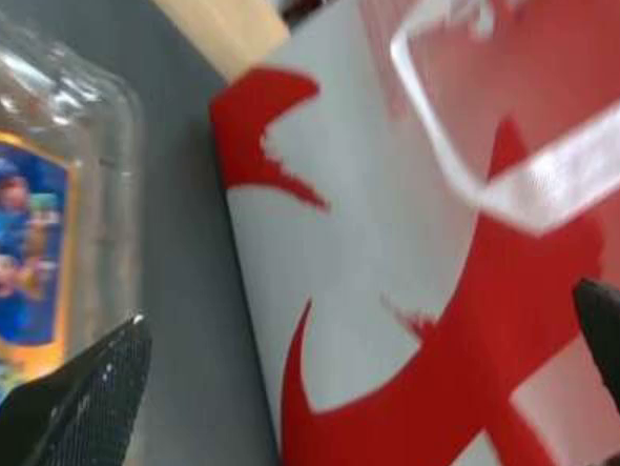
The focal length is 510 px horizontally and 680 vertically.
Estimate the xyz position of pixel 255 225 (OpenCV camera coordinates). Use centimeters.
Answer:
(-3.8, -0.4, 36.7)

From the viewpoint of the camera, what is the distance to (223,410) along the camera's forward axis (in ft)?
0.969

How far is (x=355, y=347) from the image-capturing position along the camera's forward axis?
0.301 meters

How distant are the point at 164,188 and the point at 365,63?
0.475ft

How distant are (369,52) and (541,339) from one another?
0.175 m

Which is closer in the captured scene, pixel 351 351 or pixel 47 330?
pixel 47 330

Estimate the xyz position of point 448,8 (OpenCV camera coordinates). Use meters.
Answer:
(0.080, -0.097, 0.298)

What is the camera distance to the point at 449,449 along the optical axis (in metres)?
0.269

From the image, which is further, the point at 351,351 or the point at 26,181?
the point at 351,351

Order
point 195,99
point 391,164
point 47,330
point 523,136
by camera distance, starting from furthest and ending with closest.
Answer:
point 195,99, point 391,164, point 523,136, point 47,330

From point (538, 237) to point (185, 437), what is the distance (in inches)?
7.75

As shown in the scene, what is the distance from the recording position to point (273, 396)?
33.3cm

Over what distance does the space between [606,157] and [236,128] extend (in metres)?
0.261

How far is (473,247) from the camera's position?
0.273m

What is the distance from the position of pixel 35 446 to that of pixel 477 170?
0.797 feet

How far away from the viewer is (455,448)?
10.54 inches

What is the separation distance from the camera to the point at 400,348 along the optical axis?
0.943ft

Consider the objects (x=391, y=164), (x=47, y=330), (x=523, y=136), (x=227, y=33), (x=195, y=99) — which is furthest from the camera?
(x=227, y=33)

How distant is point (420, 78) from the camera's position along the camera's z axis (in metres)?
0.300

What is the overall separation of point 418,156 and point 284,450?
160mm

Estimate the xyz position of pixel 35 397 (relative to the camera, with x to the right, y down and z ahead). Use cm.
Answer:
(-4.7, 2.1, 8.7)

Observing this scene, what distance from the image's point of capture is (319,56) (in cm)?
36.5

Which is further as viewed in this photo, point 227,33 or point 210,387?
point 227,33
